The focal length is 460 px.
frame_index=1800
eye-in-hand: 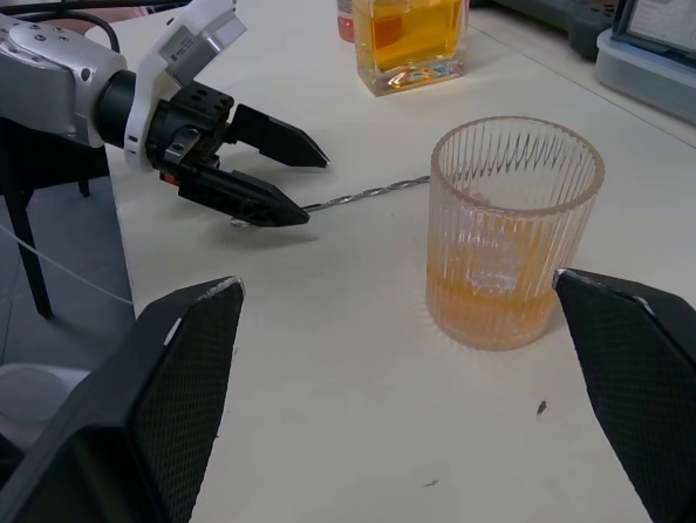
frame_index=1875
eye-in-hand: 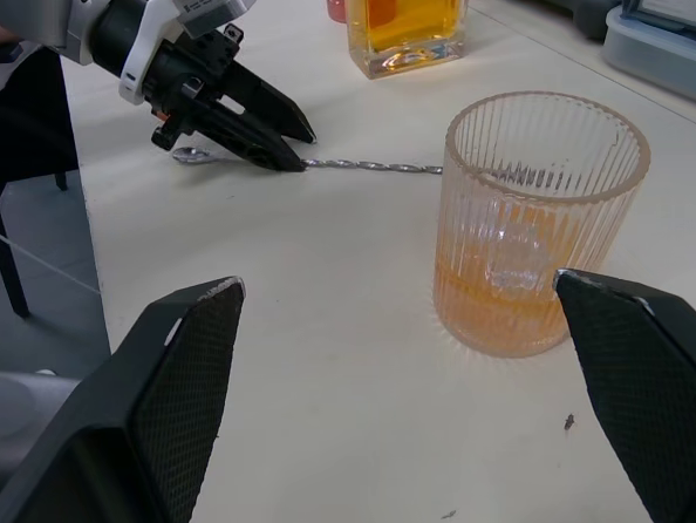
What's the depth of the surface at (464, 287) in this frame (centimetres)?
18.6 cm
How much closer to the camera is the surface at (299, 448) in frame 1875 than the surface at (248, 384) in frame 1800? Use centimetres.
4.3 cm
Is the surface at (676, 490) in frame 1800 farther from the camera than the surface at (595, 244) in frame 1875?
No
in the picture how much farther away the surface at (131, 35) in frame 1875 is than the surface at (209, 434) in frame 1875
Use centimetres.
18.1 cm
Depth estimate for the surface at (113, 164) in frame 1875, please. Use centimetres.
31.5 cm
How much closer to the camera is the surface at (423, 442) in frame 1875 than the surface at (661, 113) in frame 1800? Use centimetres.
17.1 cm
